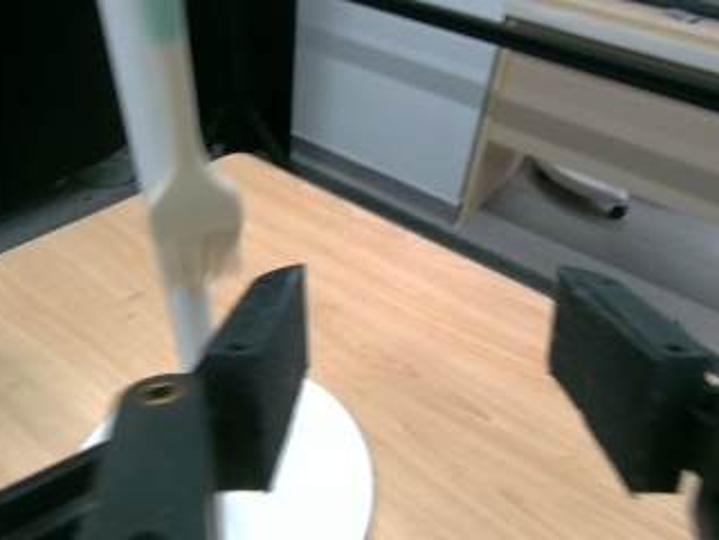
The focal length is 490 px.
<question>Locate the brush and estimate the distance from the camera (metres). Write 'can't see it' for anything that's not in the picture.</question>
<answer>(189, 221), 0.191 m</answer>
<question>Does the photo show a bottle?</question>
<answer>No.</answer>
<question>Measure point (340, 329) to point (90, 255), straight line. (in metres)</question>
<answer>0.276 m.</answer>
